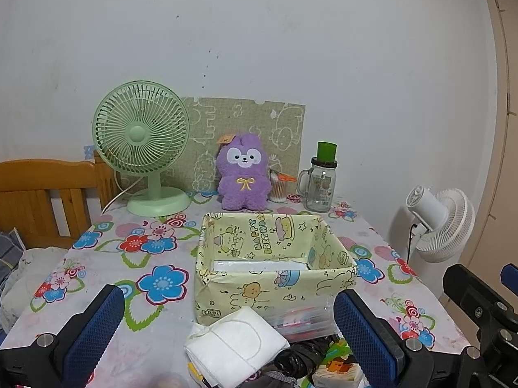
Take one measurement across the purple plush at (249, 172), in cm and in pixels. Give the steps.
Actual span: about 12.5 cm
Edge pixels: (221, 174), (268, 171)
Span in the image = sqrt((268 - 221)^2 + (174 - 171)^2) = 47 px
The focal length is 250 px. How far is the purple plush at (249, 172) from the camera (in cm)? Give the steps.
Distance = focal length * actual span / span in the image = 250 * 12.5 / 47 = 66.5 cm
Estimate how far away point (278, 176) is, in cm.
68.3
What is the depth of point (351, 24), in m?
0.554
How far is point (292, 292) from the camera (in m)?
0.279
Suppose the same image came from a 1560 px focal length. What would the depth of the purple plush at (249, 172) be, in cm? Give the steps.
Distance = focal length * actual span / span in the image = 1560 * 12.5 / 47 = 414.9 cm
